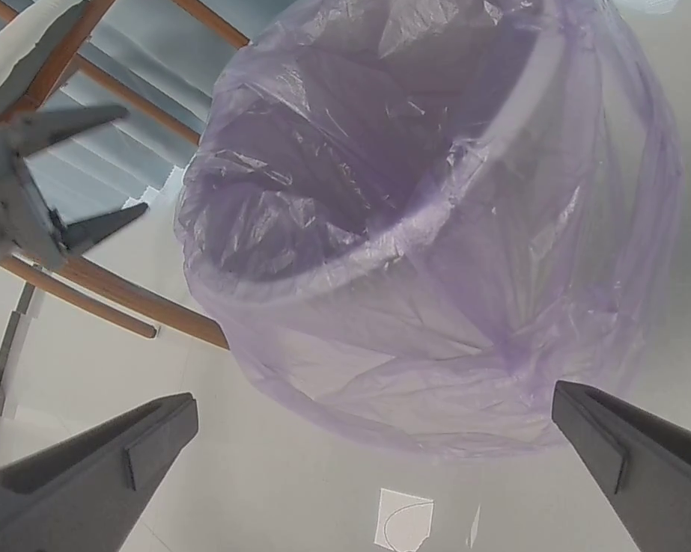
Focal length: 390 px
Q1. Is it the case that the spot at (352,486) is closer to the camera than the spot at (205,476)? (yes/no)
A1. Yes

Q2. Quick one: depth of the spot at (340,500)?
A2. Approx. 0.352 metres

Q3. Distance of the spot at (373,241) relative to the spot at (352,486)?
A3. Approx. 0.316 metres

